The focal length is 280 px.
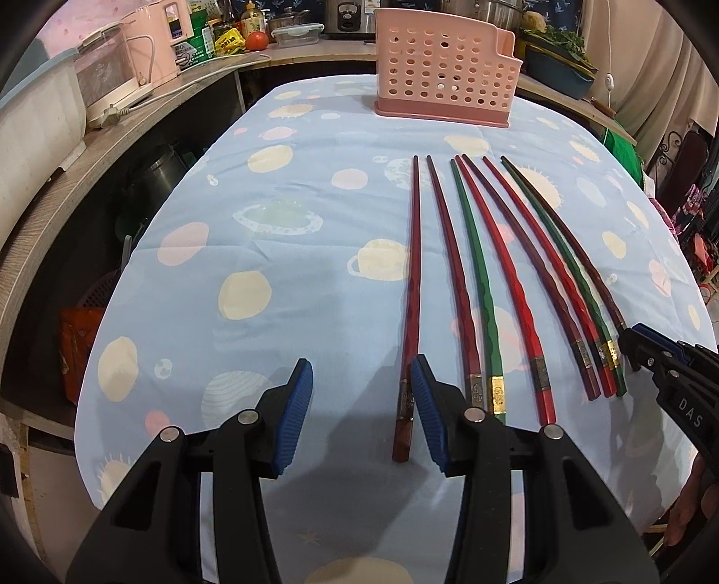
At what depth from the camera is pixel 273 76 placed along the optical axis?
0.511 meters

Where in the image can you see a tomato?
(257, 41)

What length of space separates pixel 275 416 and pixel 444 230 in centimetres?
15.7

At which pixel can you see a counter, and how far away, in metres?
(170, 98), 0.249 metres

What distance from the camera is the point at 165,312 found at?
0.488 ft

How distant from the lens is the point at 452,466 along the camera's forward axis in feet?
0.198

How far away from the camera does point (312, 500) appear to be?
9.7 cm

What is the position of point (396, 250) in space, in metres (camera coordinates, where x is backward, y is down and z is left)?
(-0.173, -0.026, -0.023)

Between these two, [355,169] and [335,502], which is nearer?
[335,502]

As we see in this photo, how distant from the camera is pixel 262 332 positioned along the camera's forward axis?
14.3 centimetres

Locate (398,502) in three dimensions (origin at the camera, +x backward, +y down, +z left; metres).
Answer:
(-0.097, 0.095, -0.017)

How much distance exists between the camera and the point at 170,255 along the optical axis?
17.5 cm

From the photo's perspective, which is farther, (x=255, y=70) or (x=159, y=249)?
(x=255, y=70)

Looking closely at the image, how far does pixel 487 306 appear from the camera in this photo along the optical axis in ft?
0.490

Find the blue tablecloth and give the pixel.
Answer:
(269,279)

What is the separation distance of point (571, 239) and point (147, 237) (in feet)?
1.196

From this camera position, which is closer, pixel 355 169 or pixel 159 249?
pixel 159 249

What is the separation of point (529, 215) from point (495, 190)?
3.7cm

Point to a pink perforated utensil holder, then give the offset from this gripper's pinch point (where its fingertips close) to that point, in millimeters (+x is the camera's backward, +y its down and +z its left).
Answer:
(442, 86), offset (-124, -282, -99)

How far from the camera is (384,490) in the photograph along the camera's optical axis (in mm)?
100

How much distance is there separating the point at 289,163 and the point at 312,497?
0.254m
